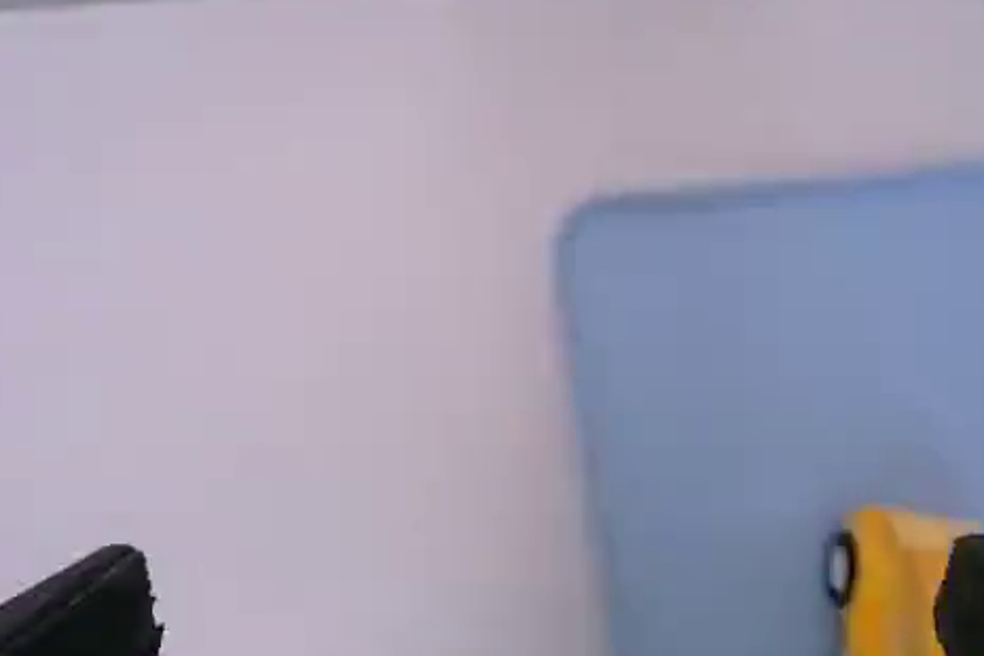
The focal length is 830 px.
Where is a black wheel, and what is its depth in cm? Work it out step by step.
Position in the image: (841, 555)
Opposite edges: (841, 532), (841, 608)
Apparent size = 608 − 532 = 76 px
Real size ≈ 2.9 cm
Depth = focal length × real size ÷ apparent size = 830 × 2.9 ÷ 76 = 31.7 cm
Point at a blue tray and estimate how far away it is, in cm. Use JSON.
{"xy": [798, 354], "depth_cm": 37.4}
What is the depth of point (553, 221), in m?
0.40
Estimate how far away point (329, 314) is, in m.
0.37
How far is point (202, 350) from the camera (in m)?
0.36
